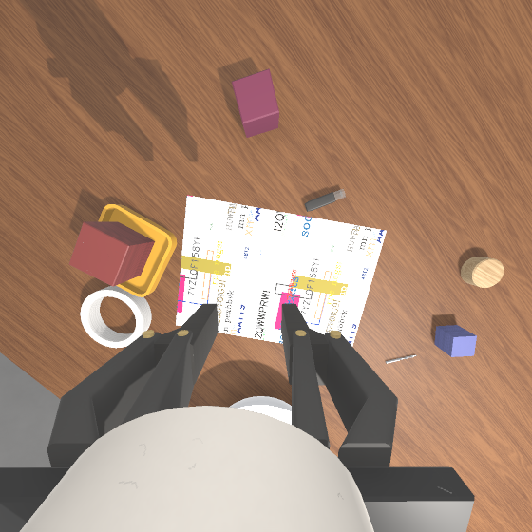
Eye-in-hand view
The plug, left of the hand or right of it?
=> right
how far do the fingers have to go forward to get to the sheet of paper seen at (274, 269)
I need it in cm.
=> 19.2
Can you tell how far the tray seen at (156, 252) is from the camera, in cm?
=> 32.0
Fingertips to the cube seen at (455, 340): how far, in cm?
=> 34.4
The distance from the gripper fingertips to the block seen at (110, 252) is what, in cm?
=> 22.7
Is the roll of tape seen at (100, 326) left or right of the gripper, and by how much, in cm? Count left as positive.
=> +26.0
